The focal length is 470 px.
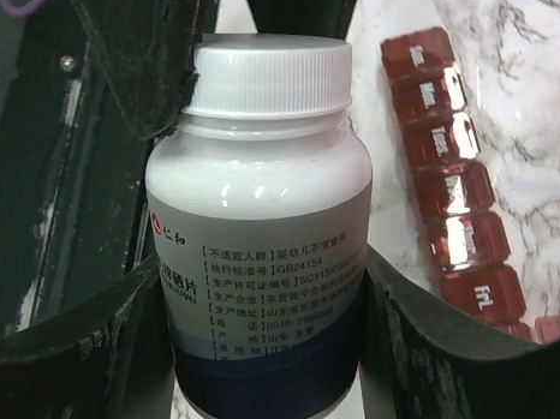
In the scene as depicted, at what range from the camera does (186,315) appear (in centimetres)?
10.4

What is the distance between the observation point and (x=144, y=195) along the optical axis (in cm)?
32.6

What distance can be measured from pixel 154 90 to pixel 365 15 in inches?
10.48

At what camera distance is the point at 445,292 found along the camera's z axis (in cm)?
24.2

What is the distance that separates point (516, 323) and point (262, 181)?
0.654ft

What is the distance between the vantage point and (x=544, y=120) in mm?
272

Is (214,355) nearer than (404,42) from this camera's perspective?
Yes

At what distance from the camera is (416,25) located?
11.88 inches

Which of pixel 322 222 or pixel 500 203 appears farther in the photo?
pixel 500 203

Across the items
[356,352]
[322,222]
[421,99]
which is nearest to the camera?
[322,222]

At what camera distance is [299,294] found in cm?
9.7

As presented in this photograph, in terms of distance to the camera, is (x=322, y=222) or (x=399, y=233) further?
(x=399, y=233)

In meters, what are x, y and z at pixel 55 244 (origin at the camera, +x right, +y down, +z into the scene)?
(-0.152, 0.024, 0.323)

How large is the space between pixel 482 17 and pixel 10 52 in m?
0.350

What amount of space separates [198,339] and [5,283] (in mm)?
277

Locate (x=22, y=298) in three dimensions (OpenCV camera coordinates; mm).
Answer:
(-172, 59, 318)

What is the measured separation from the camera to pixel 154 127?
87 mm

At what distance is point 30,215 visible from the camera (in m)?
0.331

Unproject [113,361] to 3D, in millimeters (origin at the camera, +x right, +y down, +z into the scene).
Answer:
(-30, 27, 86)

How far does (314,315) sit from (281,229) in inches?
0.91

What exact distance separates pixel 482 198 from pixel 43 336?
225 mm

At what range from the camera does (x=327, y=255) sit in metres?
0.097

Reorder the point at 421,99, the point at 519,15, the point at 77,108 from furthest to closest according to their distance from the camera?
the point at 77,108, the point at 519,15, the point at 421,99
